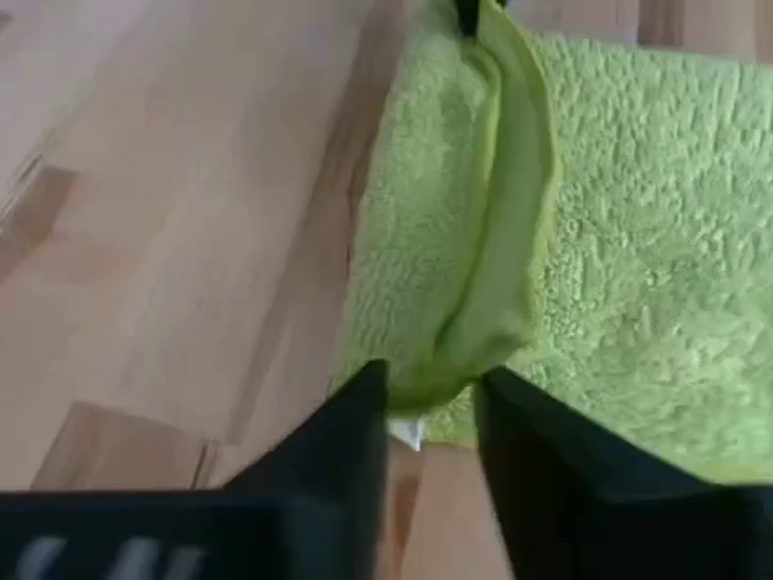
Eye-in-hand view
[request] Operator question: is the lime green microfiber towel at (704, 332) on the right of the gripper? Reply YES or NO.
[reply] YES
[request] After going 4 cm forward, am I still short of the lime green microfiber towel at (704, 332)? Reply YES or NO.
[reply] NO
